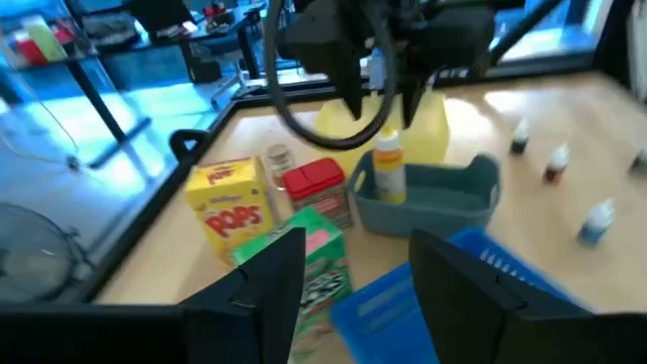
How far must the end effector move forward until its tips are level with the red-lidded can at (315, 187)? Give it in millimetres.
228mm.

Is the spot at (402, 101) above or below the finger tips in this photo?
Above.

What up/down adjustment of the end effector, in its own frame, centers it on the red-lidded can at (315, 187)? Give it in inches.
2.5in down.

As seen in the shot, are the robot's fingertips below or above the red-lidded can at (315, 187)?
Below.

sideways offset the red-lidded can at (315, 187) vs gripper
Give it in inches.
0.9in to the left.

